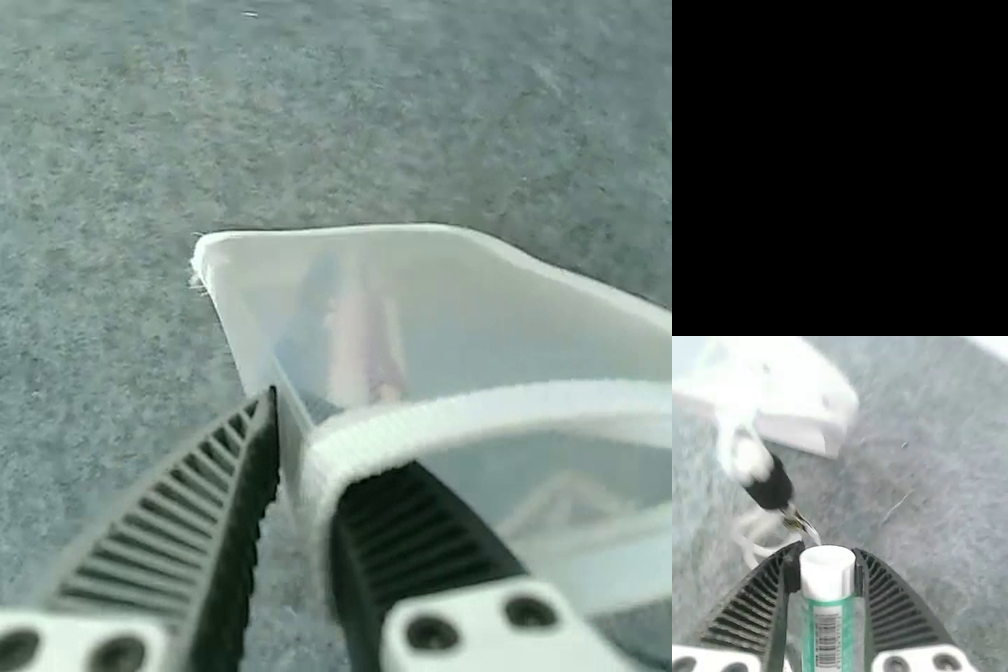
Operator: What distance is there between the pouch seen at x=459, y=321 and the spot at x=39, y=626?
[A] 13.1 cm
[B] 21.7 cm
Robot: B
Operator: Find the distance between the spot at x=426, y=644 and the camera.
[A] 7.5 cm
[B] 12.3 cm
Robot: A
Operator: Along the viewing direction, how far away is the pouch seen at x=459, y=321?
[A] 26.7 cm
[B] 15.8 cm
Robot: A
